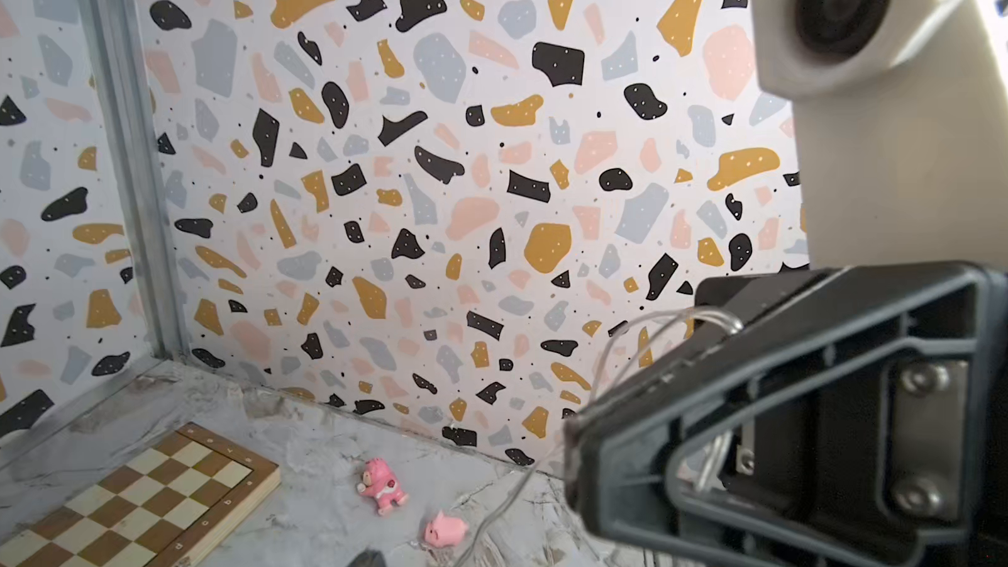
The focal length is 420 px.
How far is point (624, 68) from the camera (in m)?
0.428
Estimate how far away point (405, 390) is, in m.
0.627
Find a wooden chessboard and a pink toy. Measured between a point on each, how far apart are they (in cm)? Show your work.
Wooden chessboard: at (175, 511), depth ≈ 41.3 cm
Pink toy: at (376, 485), depth ≈ 50.8 cm
Offset across the image ≈ 15.9 cm
Depth offset = 50.8 − 41.3 = 9.5 cm
Straight-line distance = √(offset across the image² + depth offset²) = √(15.9² + 9.5²) = 18.5 cm
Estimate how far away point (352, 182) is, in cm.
49.6
